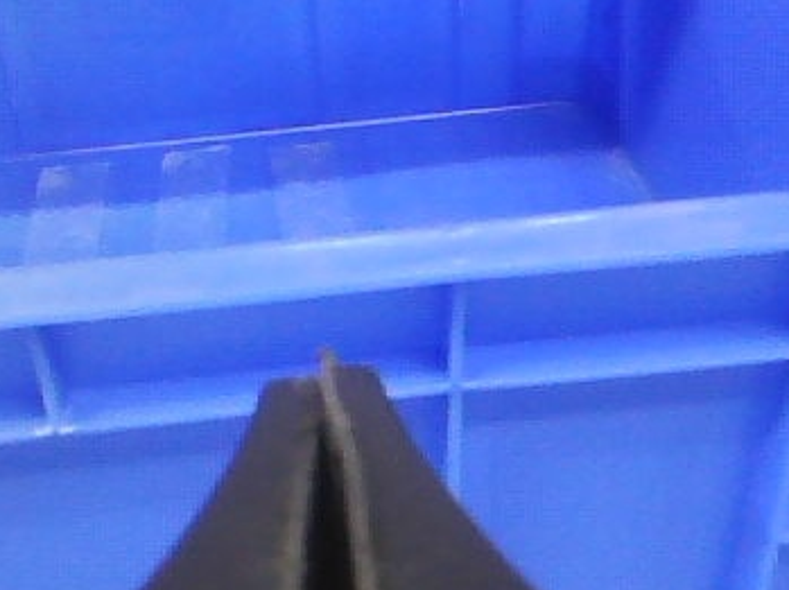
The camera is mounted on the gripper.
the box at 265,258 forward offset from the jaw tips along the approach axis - 6.4 cm
